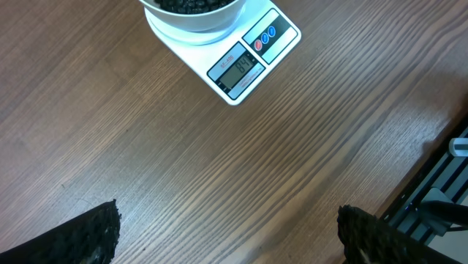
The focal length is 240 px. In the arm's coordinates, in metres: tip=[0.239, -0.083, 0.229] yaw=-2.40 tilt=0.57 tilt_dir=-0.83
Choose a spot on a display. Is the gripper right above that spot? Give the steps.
Display: at (243, 66)
Spot straight below the gripper: (233, 176)
Error right in the picture ~ 0.012 m
Error up in the picture ~ 0.154 m
Picture right, in the arm's axes = (cos(yaw), sin(yaw)) = (cos(-2.40), sin(-2.40)) = (-0.737, -0.675)
Picture up, in the arm's axes = (-sin(yaw), cos(yaw)) = (0.675, -0.737)
Move = error right * picture right + error up * picture up = 0.012 * (-0.737, -0.675) + 0.154 * (0.675, -0.737) = (0.095, -0.122) m
Target = tip + move = (0.239, -0.083) + (0.095, -0.122) = (0.334, -0.205) m
Length of the move = sqrt(0.095**2 + (-0.122)**2) = 0.155 m
Lined up (within 0.02 m)? 0.155 >= 0.02, so no
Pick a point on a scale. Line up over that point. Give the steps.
Scale: at (232, 54)
Spot straight below the gripper: (233, 176)
Error right in the picture ~ -0.002 m
Error up in the picture ~ 0.169 m
Picture right, in the arm's axes = (cos(yaw), sin(yaw)) = (cos(-2.40), sin(-2.40)) = (-0.737, -0.675)
Picture up, in the arm's axes = (-sin(yaw), cos(yaw)) = (0.675, -0.737)
Move = error right * picture right + error up * picture up = -0.002 * (-0.737, -0.675) + 0.169 * (0.675, -0.737) = (0.116, -0.123) m
Target = tip + move = (0.239, -0.083) + (0.116, -0.123) = (0.355, -0.206) m
Length of the move = sqrt(0.116**2 + (-0.123)**2) = 0.169 m
Lined up to begin with (within 0.02 m)? 0.169 >= 0.02, so no
